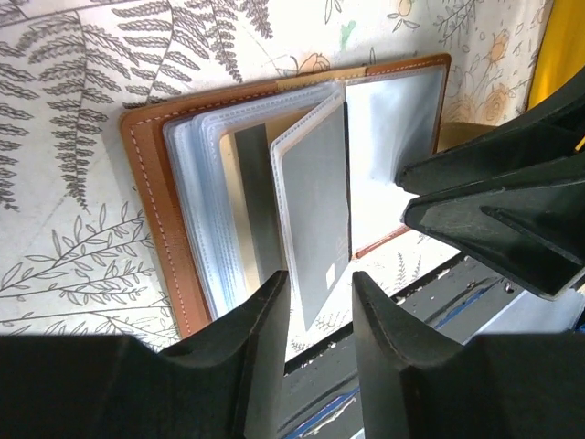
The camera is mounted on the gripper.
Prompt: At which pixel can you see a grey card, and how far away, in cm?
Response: (318, 196), 17.6cm

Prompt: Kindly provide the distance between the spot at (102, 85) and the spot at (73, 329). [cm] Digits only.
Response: 8.6

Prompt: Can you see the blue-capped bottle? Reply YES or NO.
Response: NO

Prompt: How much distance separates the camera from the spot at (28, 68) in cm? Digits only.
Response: 11.0

